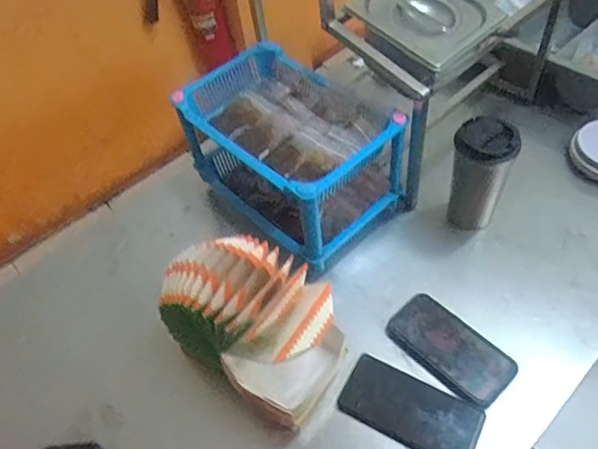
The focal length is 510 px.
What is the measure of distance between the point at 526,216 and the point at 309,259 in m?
0.353

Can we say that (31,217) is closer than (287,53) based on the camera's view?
No

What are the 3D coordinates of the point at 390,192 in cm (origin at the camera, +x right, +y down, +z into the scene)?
(14.0, -4.9, 77.9)

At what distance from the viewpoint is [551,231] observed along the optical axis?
0.783 m

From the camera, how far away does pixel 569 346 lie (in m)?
0.743

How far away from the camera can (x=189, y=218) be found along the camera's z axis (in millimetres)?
836

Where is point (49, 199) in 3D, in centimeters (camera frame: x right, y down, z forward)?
(-83.0, -8.2, 169.2)

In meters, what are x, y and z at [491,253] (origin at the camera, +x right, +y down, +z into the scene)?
(0.301, 0.045, 0.795)

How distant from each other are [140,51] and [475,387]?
4.440 ft

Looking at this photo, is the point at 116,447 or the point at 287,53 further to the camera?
the point at 287,53

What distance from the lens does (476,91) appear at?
3.051 ft

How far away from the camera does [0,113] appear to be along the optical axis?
4.961ft

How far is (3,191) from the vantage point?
5.300ft

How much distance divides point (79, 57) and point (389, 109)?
1139mm

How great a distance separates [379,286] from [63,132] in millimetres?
1307

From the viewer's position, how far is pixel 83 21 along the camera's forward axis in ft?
4.672

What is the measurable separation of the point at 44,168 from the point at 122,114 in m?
0.314

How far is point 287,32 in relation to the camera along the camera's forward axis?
0.741 metres

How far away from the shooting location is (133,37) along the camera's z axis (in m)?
1.489

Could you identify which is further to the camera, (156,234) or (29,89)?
(29,89)

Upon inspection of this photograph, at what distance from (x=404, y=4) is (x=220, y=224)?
0.429 meters

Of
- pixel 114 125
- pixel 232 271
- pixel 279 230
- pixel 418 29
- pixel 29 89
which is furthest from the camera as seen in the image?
pixel 114 125

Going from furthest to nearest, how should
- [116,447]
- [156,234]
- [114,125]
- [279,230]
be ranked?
[114,125], [156,234], [279,230], [116,447]
